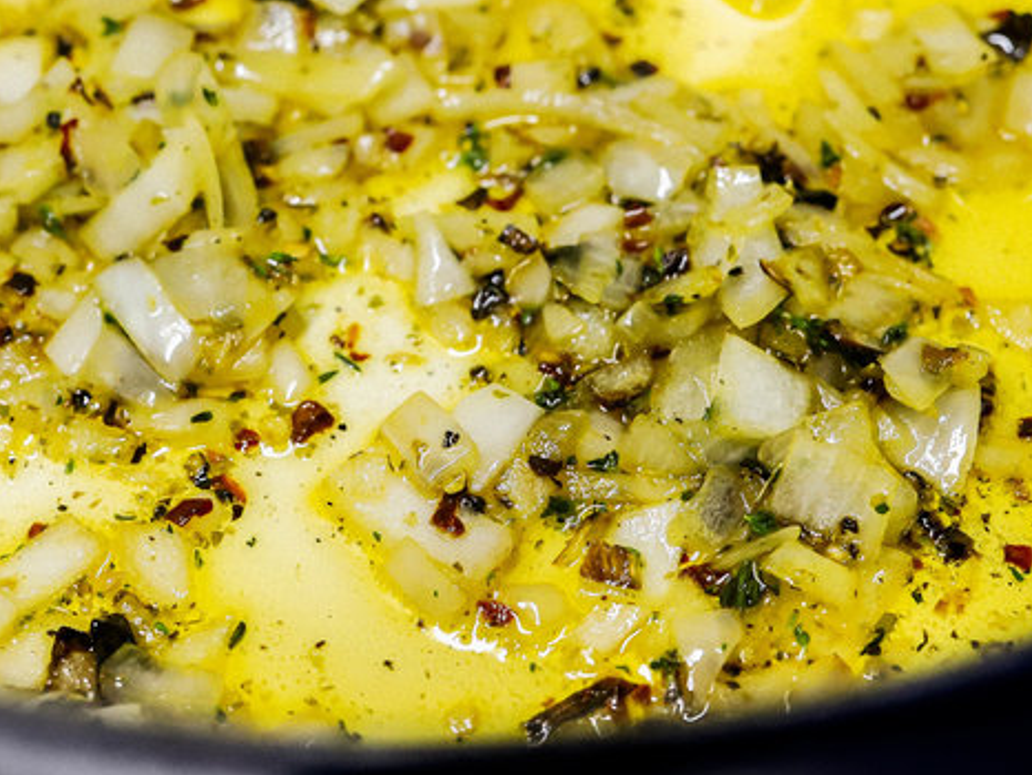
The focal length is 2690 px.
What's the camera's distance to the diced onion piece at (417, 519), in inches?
10.6 inches

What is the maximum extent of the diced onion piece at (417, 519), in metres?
0.019 metres

